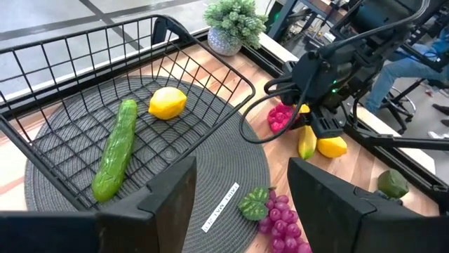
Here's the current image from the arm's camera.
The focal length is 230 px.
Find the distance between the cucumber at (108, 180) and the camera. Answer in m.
0.286m
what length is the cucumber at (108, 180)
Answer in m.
0.159m
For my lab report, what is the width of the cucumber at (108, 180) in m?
0.034m
